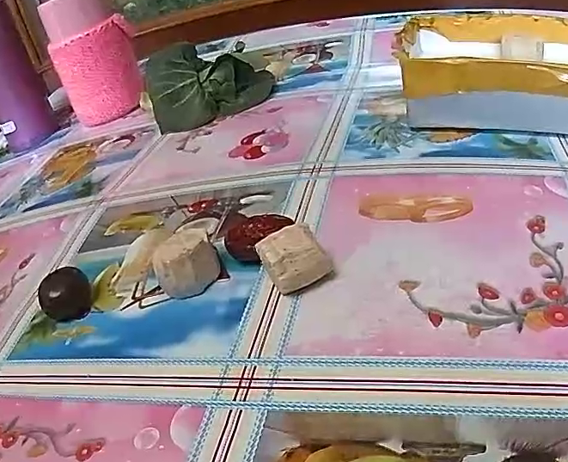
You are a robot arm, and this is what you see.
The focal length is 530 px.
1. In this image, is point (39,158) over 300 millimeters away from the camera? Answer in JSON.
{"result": true}
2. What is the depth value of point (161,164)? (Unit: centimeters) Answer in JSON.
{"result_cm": 37}
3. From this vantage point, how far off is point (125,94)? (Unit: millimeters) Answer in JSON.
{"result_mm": 508}
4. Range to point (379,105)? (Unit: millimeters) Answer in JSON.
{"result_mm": 374}
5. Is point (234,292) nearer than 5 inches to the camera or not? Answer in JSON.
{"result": false}
